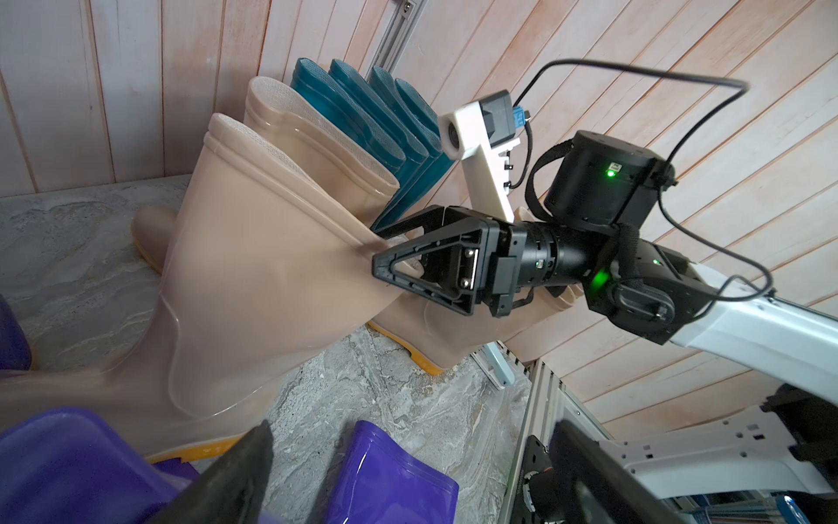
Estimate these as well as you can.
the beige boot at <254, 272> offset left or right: Left by 10 cm
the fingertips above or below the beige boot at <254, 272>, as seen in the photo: Below
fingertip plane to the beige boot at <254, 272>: 11 cm
